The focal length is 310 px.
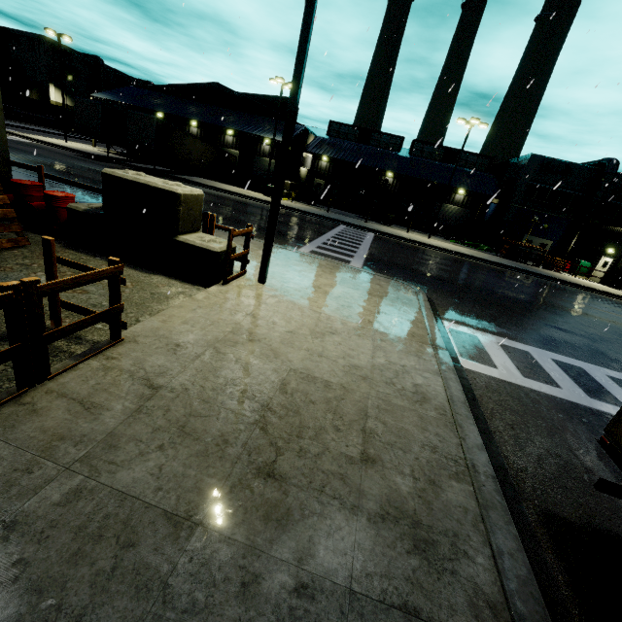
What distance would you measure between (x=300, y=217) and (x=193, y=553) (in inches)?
938

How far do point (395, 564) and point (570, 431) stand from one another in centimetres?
479

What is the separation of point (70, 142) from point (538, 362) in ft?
161

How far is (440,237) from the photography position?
119 ft

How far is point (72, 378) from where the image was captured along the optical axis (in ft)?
11.7

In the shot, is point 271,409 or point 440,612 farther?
point 271,409

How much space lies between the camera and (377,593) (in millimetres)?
2336

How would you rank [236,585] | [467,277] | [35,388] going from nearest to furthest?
1. [236,585]
2. [35,388]
3. [467,277]

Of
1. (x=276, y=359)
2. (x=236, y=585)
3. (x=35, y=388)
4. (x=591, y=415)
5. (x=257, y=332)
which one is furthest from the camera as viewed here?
(x=591, y=415)

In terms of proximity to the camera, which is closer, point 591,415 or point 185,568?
point 185,568

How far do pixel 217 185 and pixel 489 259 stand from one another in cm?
2534

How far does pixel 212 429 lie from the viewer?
337cm

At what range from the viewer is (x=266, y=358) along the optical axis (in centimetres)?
486

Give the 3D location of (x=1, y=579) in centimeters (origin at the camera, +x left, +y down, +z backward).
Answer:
(193, 168, -194)

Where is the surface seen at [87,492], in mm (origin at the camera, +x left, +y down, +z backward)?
(1801, 1464, -2512)

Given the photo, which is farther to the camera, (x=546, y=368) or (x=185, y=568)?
(x=546, y=368)

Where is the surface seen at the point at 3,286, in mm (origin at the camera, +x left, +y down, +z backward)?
(2733, -220, -2764)

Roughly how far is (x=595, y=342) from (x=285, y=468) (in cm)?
1299

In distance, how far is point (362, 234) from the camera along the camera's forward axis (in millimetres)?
23203

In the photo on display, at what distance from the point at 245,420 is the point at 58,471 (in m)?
1.68

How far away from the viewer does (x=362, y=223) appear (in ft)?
94.8

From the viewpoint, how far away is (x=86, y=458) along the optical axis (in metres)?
2.76

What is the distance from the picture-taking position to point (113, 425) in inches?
123
